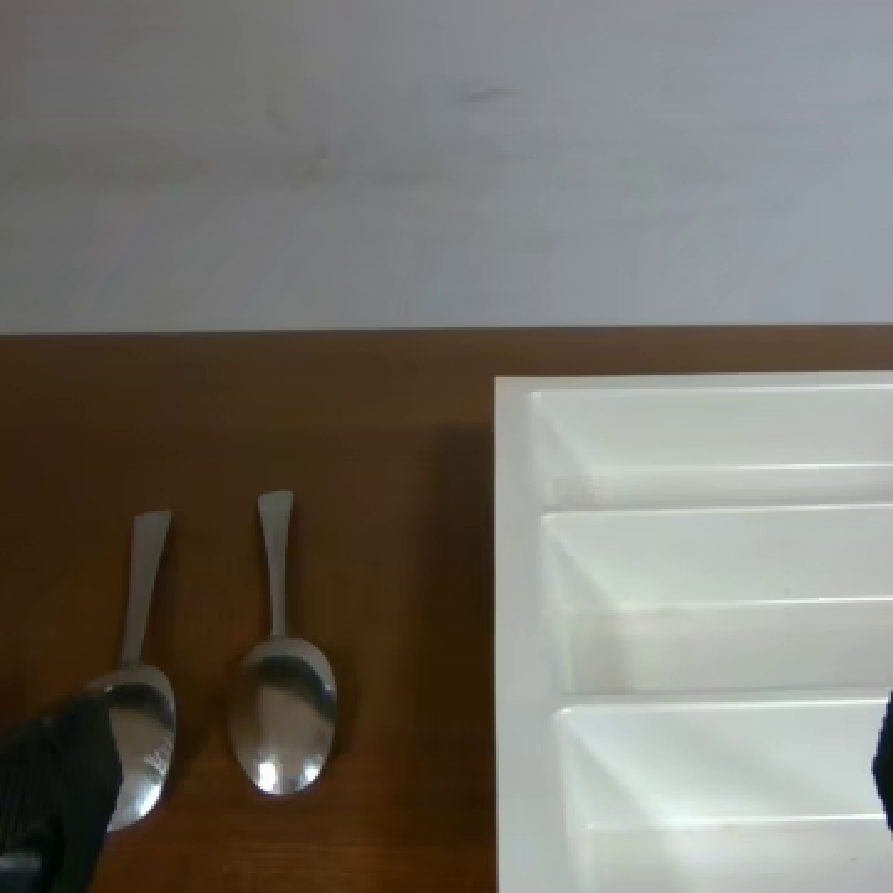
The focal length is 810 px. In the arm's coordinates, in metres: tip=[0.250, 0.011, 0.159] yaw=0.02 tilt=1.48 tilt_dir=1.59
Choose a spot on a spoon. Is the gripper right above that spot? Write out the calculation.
Spoon: pixel (284, 695)
Spot straight below the gripper: below the image
Error right in the image ≈ -0.084 m
Error up in the image ≈ 0.145 m
Image right, in the arm's axes = (cos(yaw), sin(yaw)) = (cos(0.02), sin(0.02)) = (1.000, 0.020)
Image up, in the arm's axes = (-sin(yaw), cos(yaw)) = (-0.020, 1.000)
Move = error right · image right + error up · image up = -0.084 · (1.000, 0.020) + 0.145 · (-0.020, 1.000) = (-0.087, 0.143) m
Goal = tip + move = (0.250, 0.011) + (-0.087, 0.143) = (0.163, 0.154) m
Distance to move = √((-0.087)² + 0.143²) = 0.167 m
Lined up (within 0.02 m)? 0.167 ≥ 0.02, so no
